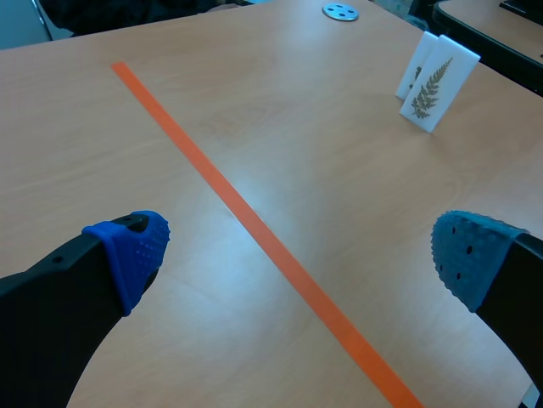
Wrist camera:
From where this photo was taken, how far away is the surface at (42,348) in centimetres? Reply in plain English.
7 cm or so.
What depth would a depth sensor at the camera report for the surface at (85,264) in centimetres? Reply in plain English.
About 8 cm.
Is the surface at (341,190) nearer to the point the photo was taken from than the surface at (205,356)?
No
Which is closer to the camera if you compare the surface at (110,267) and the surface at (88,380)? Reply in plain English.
Looks like the surface at (110,267).
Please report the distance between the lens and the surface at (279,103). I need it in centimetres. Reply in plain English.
Looks like 45 cm.
